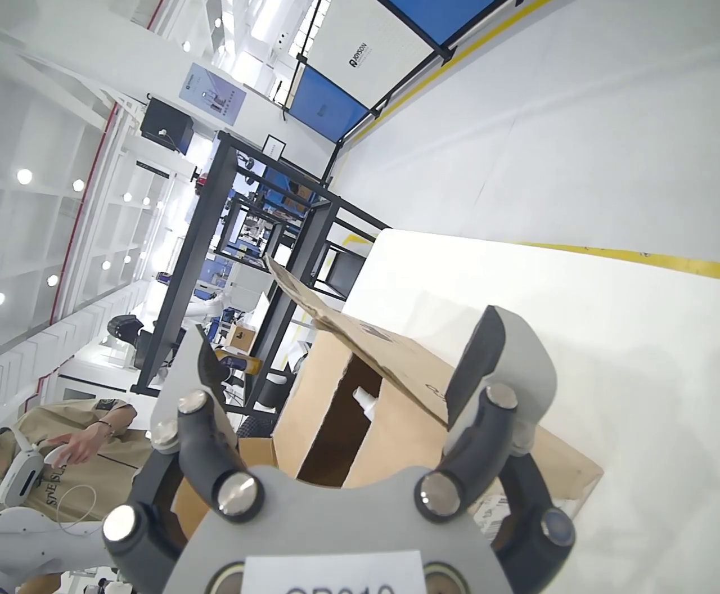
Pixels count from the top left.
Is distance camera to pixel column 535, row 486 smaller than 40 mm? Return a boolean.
False
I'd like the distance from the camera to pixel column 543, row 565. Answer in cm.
5.6
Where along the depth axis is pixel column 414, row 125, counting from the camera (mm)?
2357
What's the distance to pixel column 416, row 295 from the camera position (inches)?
19.5
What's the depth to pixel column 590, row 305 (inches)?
9.8
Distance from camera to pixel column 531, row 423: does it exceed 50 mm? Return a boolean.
True
